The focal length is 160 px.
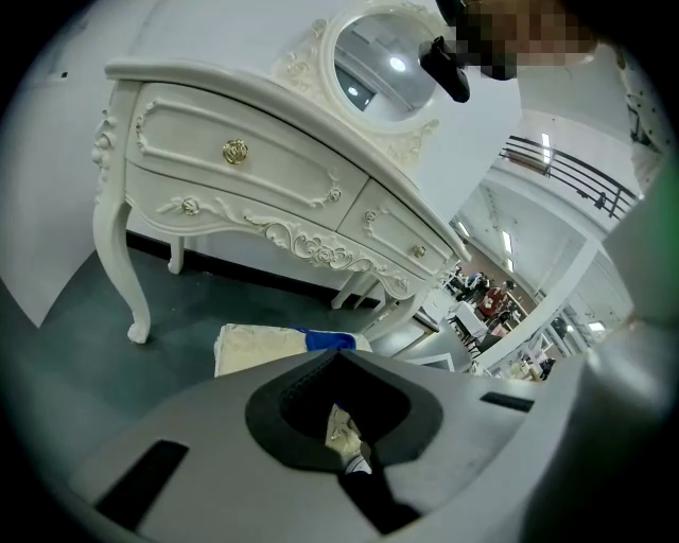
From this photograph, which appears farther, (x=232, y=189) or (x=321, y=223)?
(x=321, y=223)

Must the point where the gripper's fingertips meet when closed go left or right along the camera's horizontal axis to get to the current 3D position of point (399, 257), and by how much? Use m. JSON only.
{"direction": "right", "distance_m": 0.143}

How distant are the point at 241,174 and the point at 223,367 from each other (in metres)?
0.278

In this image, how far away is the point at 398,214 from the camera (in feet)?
1.013

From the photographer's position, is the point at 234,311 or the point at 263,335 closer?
the point at 263,335

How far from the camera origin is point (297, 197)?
0.238 metres

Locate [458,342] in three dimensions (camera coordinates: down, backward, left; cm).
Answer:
(111.1, -207.3, -190.6)

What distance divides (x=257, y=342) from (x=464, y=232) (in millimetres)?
6408

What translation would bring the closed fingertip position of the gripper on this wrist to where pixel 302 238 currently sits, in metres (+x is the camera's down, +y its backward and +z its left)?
(-0.116, -0.177, 0.073)

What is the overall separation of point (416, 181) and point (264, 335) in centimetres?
85.7

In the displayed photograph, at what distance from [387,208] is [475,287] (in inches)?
207.55

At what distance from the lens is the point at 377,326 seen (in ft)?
2.252

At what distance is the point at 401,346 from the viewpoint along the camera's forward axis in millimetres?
1158

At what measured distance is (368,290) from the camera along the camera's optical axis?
1.119m

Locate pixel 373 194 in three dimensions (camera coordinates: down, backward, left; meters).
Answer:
(-0.142, -0.273, -0.065)

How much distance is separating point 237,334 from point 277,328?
76mm

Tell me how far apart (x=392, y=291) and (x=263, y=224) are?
1.231 ft

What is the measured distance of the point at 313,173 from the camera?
0.220 meters

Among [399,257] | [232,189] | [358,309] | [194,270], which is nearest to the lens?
[232,189]

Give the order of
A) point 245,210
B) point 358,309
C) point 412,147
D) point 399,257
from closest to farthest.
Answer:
point 245,210 → point 399,257 → point 412,147 → point 358,309

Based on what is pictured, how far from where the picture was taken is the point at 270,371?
7.5cm

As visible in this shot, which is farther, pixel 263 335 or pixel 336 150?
pixel 263 335

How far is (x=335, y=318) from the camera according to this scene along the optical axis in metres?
1.027

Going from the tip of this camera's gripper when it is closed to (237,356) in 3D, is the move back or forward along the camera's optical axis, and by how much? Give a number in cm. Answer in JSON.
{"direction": "forward", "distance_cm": 9.4}

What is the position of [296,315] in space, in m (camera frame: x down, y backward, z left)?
(0.247, -0.874, 0.236)

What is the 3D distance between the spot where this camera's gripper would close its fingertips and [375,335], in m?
0.639

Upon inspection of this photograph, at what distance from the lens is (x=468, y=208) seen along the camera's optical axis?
370.5 centimetres
